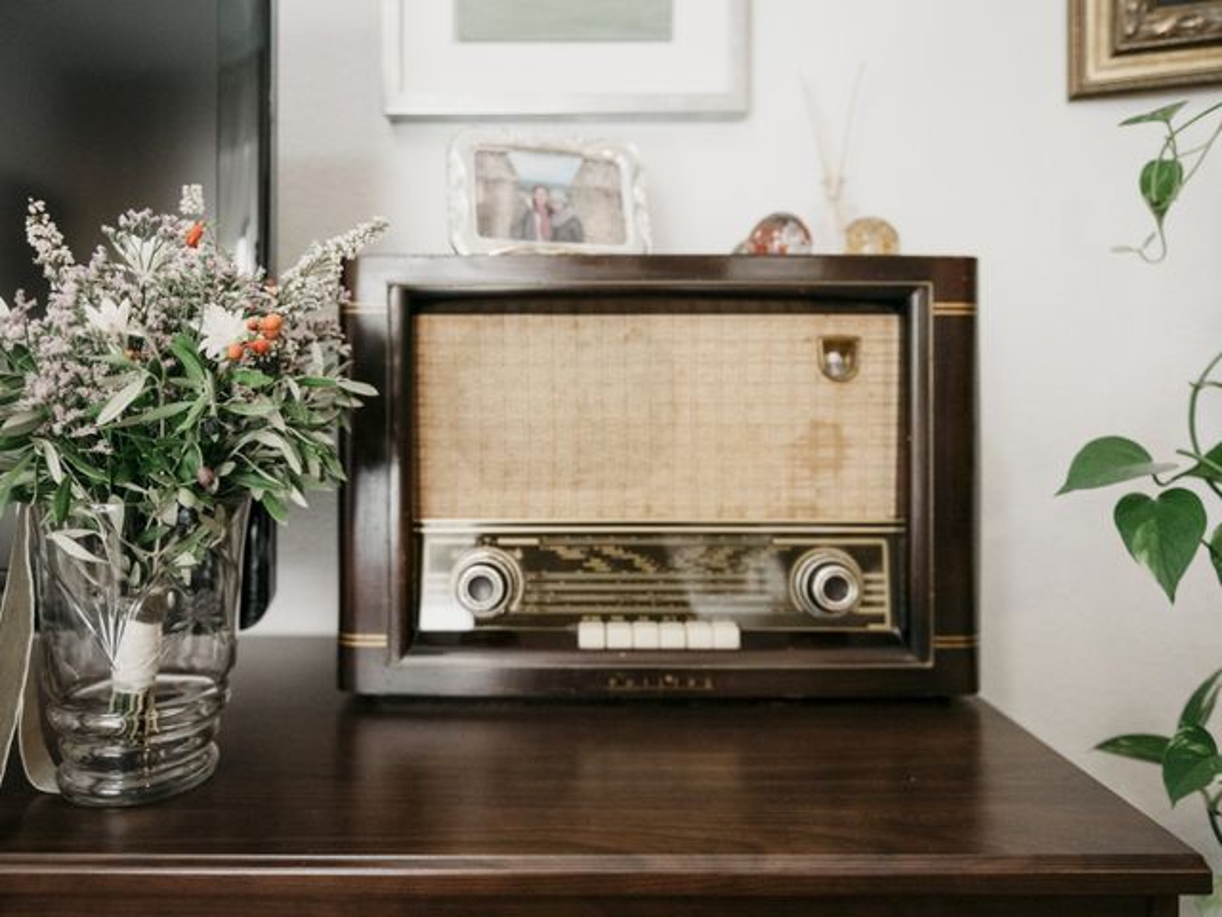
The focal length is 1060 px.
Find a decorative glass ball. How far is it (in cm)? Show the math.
Position in the image: (778, 235)
Endpoints: (739, 243), (808, 232)
Span in the image = sqrt((808 - 739)**2 + (243 - 232)**2) = 70 px
Real span ~ 6.3 cm
Depth = focal length * real span / span in the image = 1060 * 6.3 / 70 = 95.4 cm
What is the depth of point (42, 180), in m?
0.903
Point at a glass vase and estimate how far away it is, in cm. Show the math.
Position in the image: (134, 644)
Endpoints: (126, 805), (142, 518)
Span in the image = sqrt((142 - 126)**2 + (805 - 518)**2) = 287 px
Real span ~ 19.2 cm
Depth = focal length * real span / span in the image = 1060 * 19.2 / 287 = 70.9 cm
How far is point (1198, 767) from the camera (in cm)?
86.8
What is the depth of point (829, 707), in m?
0.871
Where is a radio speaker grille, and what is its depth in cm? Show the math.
Position in the image: (653, 419)
Endpoints: (417, 415), (902, 419)
Span in the image = sqrt((902 - 417)**2 + (419 - 415)**2) = 485 px
Real span ~ 40.0 cm
Depth = focal length * real span / span in the image = 1060 * 40.0 / 485 = 87.4 cm
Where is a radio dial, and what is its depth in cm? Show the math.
Position in the image: (825, 583)
Endpoints: (789, 577), (860, 587)
Span in the image = sqrt((860 - 789)**2 + (587 - 577)**2) = 72 px
Real span ~ 5.9 cm
Depth = focal length * real span / span in the image = 1060 * 5.9 / 72 = 86.9 cm
